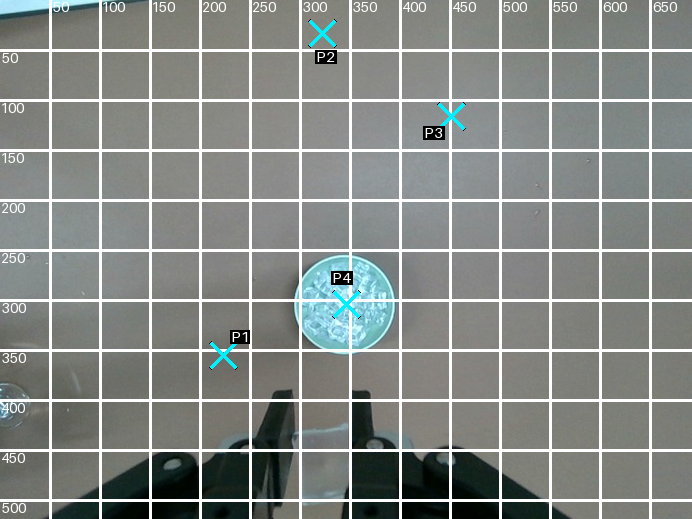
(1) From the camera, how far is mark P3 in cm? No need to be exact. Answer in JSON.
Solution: {"estimate_cm": 59}
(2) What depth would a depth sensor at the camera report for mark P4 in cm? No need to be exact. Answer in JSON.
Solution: {"estimate_cm": 57}
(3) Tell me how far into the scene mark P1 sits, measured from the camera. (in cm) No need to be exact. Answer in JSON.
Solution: {"estimate_cm": 62}
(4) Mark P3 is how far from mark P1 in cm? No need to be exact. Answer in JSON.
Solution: {"estimate_cm": 48}
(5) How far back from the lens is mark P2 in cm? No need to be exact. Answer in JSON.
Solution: {"estimate_cm": 58}
